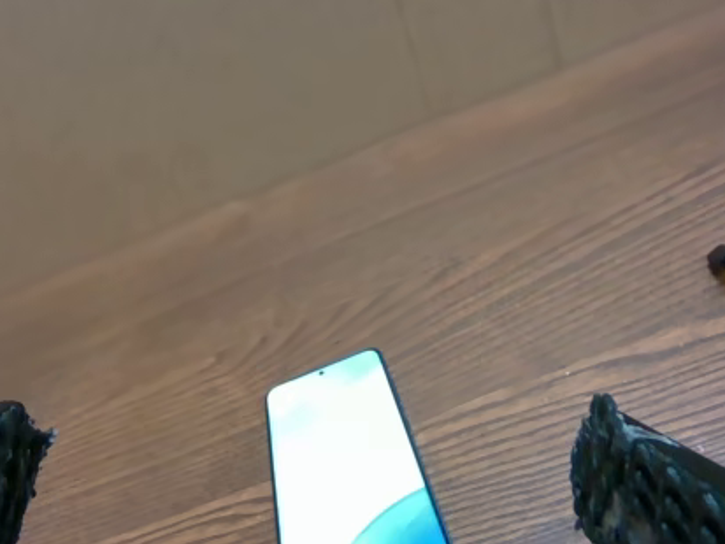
1. Which way should you move, and how far in each direction, so you point directly at the phone at (353,493)?
Right 1.9 cm, down 15.4 cm.
